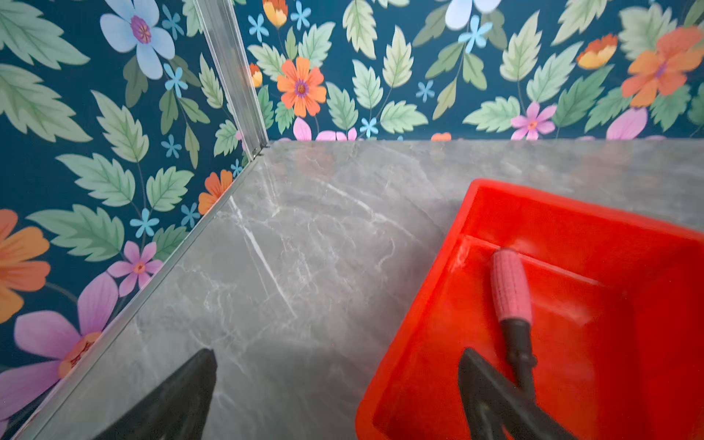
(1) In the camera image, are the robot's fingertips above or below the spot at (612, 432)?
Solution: above
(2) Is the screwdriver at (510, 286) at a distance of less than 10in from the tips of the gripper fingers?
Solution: yes
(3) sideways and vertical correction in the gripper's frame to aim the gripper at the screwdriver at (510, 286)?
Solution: right: 4.8in / down: 1.2in
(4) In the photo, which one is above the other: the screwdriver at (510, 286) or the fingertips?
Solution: the screwdriver at (510, 286)
